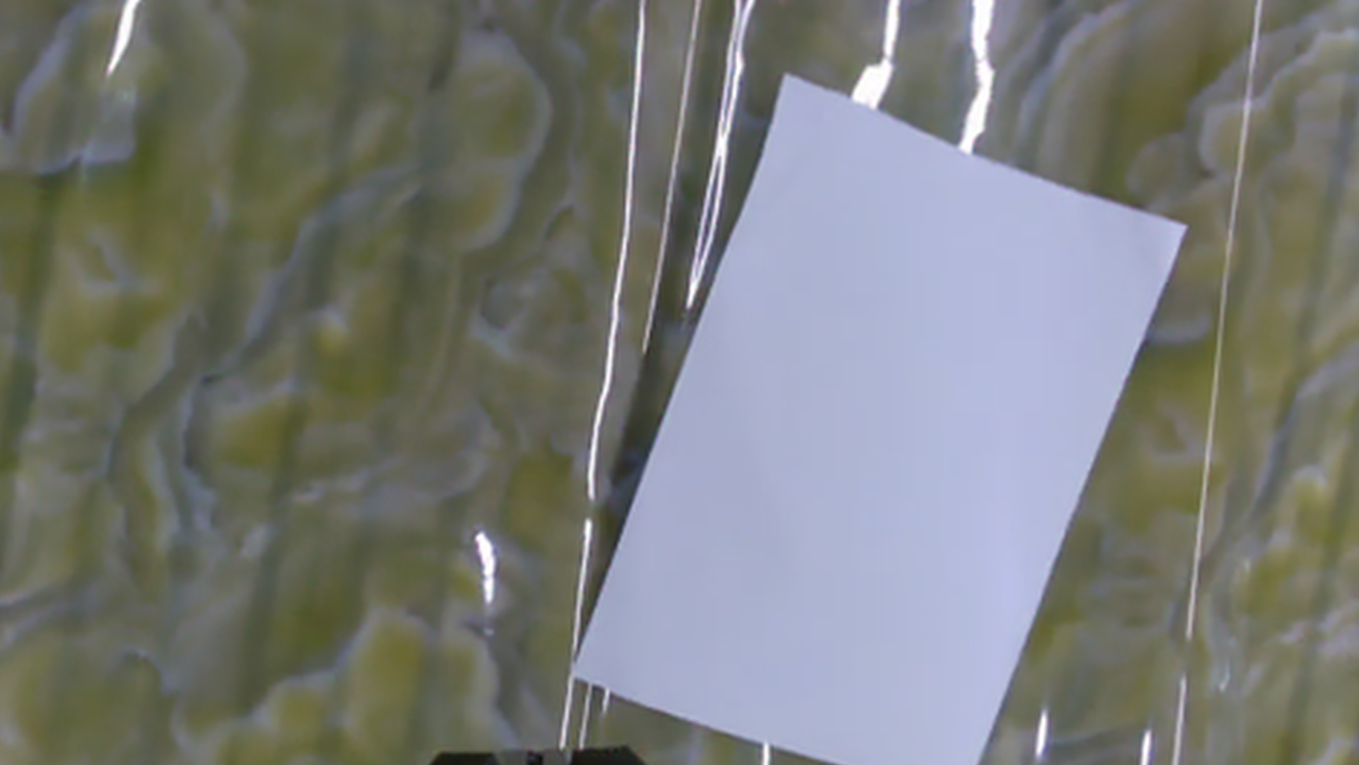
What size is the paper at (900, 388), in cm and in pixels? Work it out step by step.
True size ≈ 29.7 cm
Opposite edges: (773, 742), (983, 161)
Size in pixels = √((983 − 773)² + (742 − 161)²) = 618 px
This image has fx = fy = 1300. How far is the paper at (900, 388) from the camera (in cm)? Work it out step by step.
Distance from the camera = focal length × true size / size in pixels = 1300 × 29.7 / 618 = 62.5 cm
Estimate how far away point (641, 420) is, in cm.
61.3
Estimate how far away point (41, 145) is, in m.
0.572
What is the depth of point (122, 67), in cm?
57.3
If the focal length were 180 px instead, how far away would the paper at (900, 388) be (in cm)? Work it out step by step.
Distance from the camera = focal length × true size / size in pixels = 180 × 29.7 / 618 = 8.7 cm
